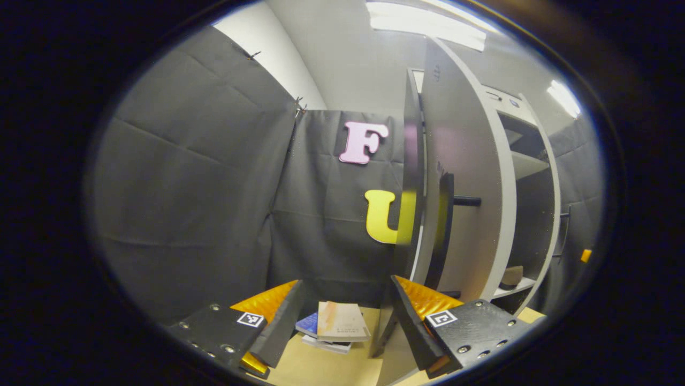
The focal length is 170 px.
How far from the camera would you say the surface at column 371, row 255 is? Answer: 1013 millimeters
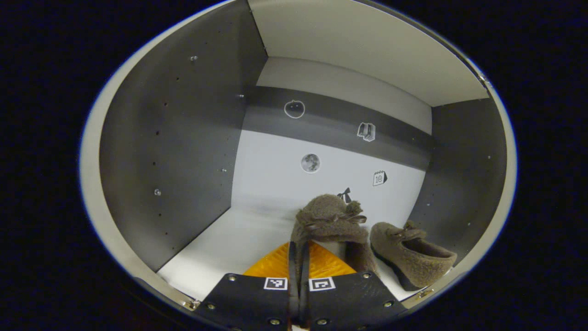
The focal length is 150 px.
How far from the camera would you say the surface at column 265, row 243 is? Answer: 248 millimeters
